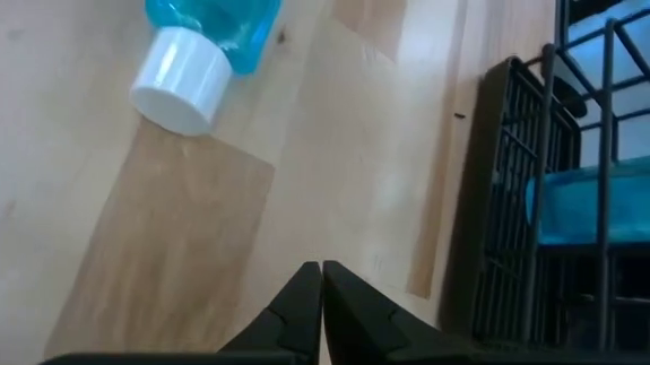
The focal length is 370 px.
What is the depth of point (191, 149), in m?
0.114
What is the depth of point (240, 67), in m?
0.109
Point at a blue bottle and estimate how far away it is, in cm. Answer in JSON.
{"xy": [234, 22], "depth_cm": 10.2}
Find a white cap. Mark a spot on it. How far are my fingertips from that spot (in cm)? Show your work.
Where the fingertips would meet: at (324, 271), depth ≈ 11.0 cm
White cap: at (187, 71), depth ≈ 9.5 cm
Ahead = object depth - fingertip depth = 9.5 - 11.0 = -1.5 cm
Right of the fingertips ≈ -3.7 cm
Down from the fingertips ≈ -5.4 cm
Total distance = √(ahead² + right² + down²) = √((-1.5)² + (-3.7)² + (-5.4)²) = 6.7 cm
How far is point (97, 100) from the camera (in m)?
0.102
